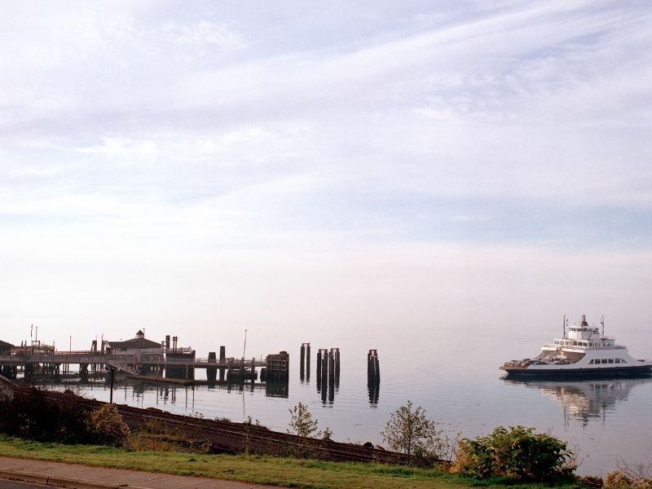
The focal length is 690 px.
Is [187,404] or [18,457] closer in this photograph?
[18,457]

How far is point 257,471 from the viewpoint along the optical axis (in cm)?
1543

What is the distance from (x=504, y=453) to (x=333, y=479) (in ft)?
11.9

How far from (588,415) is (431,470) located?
62941 millimetres

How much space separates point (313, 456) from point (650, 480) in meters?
10.4

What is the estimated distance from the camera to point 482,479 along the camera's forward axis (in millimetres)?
14414

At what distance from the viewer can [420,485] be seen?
14.0m

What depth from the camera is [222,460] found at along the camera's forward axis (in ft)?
57.4

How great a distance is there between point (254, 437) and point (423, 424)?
743 centimetres

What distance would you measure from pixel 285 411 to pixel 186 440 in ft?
157

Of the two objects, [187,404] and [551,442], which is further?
[187,404]

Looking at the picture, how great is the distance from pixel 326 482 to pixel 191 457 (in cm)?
483

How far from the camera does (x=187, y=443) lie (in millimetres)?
23969

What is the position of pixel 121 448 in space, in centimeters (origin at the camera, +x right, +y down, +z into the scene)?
(-559, 559, 1895)

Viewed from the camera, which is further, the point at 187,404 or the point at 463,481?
the point at 187,404

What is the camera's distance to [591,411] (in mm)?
75625

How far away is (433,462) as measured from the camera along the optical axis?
72.5 feet

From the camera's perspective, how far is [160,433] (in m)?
27.4

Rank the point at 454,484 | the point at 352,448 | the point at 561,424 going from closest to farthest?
the point at 454,484, the point at 352,448, the point at 561,424

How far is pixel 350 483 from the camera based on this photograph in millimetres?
14180

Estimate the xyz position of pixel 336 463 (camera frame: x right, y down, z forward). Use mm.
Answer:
(262, 5624, 17781)

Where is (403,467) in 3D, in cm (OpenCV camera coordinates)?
(189, 548, 1702)

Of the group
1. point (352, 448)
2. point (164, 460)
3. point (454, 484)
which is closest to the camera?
point (454, 484)
